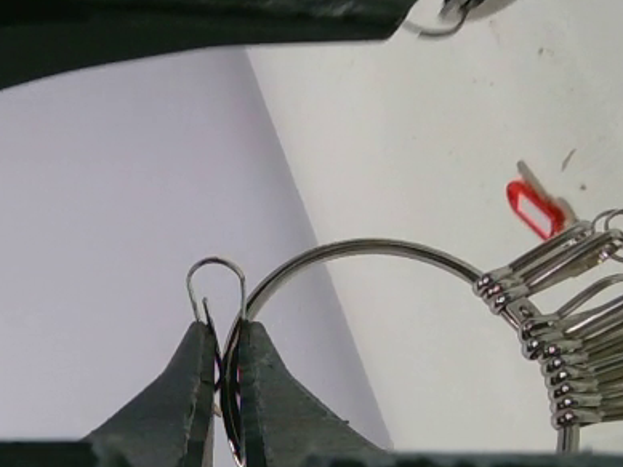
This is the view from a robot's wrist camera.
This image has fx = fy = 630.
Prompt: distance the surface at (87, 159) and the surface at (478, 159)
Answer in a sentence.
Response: The segment joining the surface at (87, 159) and the surface at (478, 159) has a length of 569 mm.

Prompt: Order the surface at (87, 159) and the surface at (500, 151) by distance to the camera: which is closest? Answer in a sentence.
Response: Depth-wise, of the surface at (87, 159) and the surface at (500, 151), the nearer is the surface at (500, 151).

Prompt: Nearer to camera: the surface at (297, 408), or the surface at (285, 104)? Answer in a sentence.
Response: Of the two, the surface at (297, 408) and the surface at (285, 104), the one nearest the camera is the surface at (297, 408).

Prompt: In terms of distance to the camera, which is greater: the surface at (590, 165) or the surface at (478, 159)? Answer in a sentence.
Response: Of the surface at (590, 165) and the surface at (478, 159), the one sitting further away is the surface at (478, 159).

